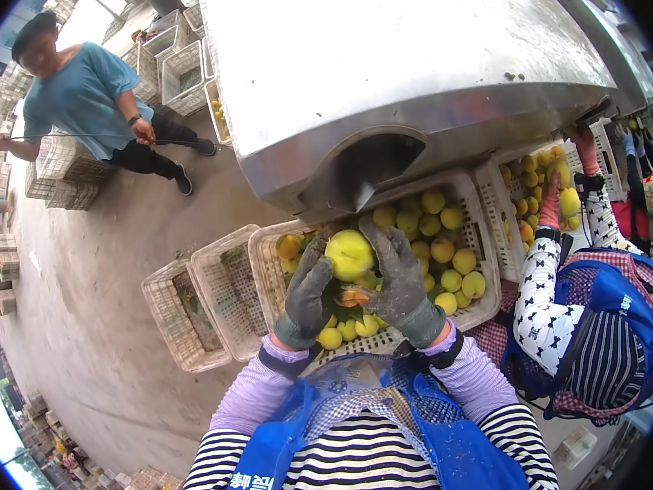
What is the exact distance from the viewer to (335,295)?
335 millimetres

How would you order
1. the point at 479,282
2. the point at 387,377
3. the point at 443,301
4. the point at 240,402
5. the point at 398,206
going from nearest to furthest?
the point at 240,402 → the point at 387,377 → the point at 479,282 → the point at 443,301 → the point at 398,206

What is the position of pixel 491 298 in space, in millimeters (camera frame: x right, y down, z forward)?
(398, 130, 498)

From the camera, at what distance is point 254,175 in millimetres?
214

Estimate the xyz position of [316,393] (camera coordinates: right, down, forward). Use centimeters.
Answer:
(-1.4, 24.2, 35.7)

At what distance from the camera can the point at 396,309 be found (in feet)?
0.942

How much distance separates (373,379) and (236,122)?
1.289ft

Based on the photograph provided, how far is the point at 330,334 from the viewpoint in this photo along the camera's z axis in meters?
0.589

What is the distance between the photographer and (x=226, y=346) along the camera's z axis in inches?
39.25

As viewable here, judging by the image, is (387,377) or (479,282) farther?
(479,282)

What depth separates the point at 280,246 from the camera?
1.950 ft

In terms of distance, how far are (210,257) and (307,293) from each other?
100.5 cm

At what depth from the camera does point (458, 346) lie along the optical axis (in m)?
0.293

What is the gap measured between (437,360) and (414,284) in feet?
0.399

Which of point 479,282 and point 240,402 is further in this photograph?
point 479,282

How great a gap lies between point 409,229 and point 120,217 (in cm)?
227.9

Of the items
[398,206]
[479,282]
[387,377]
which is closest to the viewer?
[387,377]

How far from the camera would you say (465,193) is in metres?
0.536

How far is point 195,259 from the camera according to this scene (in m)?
0.996

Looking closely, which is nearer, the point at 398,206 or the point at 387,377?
the point at 387,377

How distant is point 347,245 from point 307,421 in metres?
0.220

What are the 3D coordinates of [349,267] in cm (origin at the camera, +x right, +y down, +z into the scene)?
(2.8, 2.7, 29.6)

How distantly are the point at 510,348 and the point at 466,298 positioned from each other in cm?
18.7
